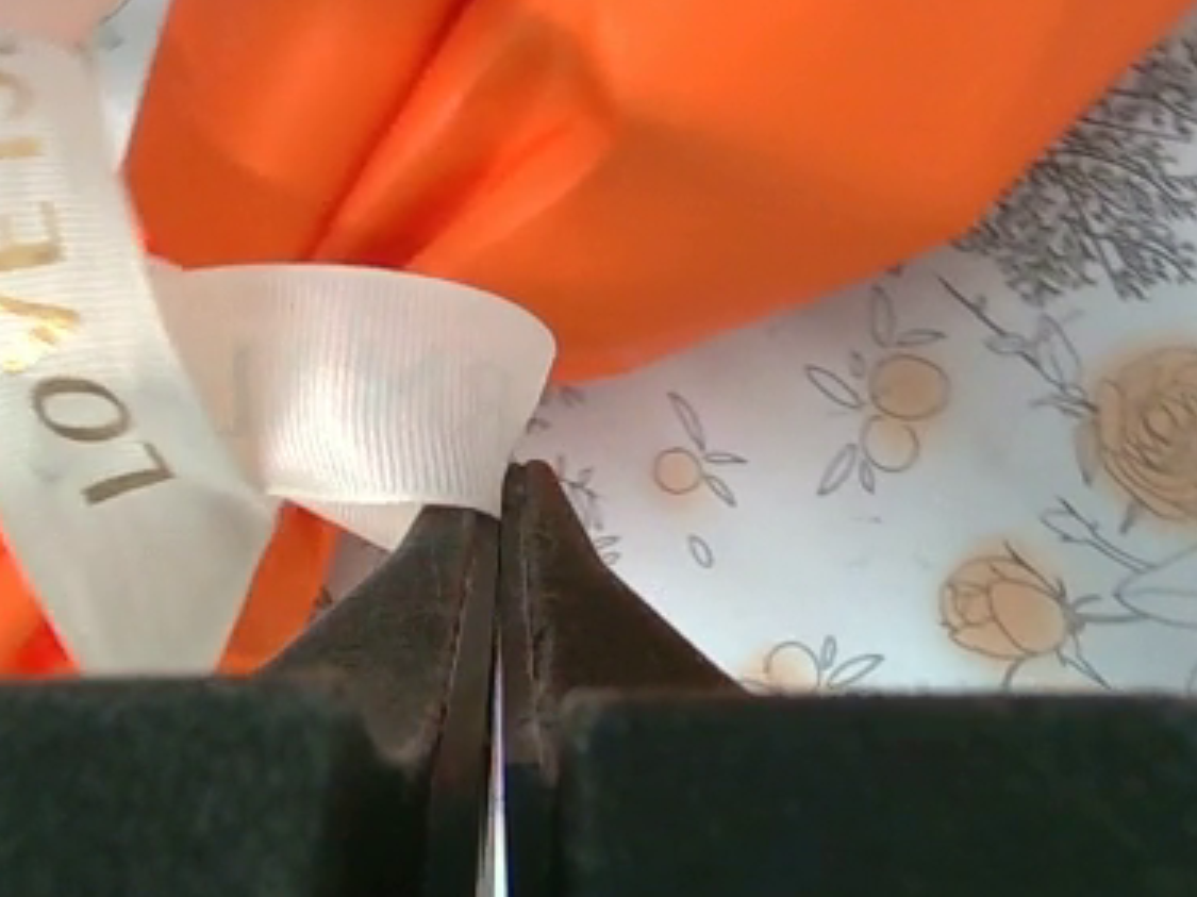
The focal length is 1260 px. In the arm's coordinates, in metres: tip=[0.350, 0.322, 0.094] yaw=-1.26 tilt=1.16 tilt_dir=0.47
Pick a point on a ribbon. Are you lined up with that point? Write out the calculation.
Ribbon: pixel (355, 378)
Going straight down, the gripper lands at: (505, 485)
Error right in the picture ≈ -0.006 m
Error up in the picture ≈ 0.007 m
Picture right, in the arm's axes = (cos(yaw), sin(yaw)) = (cos(-1.26), sin(-1.26)) = (0.306, -0.952)
Picture up, in the arm's axes = (-sin(yaw), cos(yaw)) = (0.952, 0.306)
Move = error right × picture right + error up × picture up = -0.006 × (0.306, -0.952) + 0.007 × (0.952, 0.306) = (0.005, 0.008) m
New position = tip + move = (0.350, 0.322) + (0.005, 0.008) = (0.355, 0.330) m
Distance to move = √(0.005² + 0.008²) = 0.009 m
Lined up (within 0.02 m)? 0.009 < 0.02, so yes
